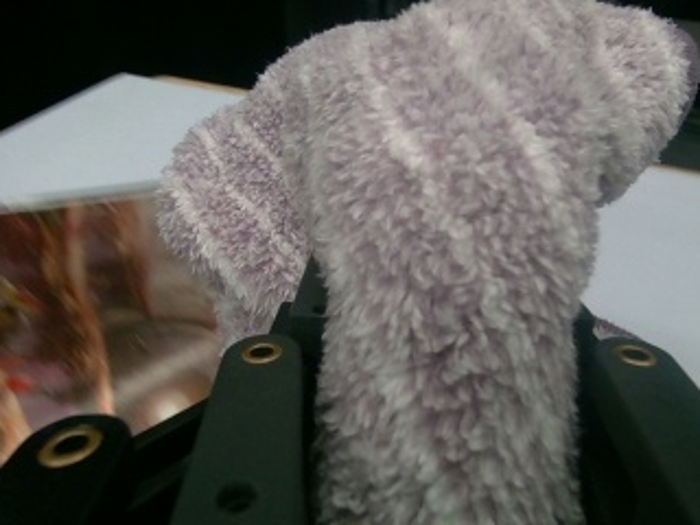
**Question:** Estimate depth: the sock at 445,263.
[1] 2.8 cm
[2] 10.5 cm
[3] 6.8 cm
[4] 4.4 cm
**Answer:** 3

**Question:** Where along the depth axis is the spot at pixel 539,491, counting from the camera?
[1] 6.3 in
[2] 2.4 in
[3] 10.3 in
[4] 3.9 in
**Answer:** 2

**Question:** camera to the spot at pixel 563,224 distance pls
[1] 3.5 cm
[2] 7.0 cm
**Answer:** 2

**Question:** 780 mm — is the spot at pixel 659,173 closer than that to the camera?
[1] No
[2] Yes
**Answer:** 2

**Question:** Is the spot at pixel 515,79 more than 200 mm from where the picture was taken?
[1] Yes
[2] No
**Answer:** 2

